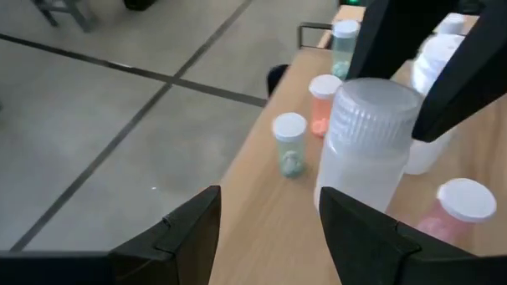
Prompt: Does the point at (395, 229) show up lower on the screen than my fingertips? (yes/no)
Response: yes

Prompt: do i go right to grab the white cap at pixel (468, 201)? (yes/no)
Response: yes

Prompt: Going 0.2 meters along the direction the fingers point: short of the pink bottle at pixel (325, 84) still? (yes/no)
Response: no

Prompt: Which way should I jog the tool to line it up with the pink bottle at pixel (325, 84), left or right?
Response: right

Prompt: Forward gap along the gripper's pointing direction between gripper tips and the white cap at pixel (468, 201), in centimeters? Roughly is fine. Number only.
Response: 4

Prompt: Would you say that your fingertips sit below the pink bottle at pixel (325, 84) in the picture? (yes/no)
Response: yes

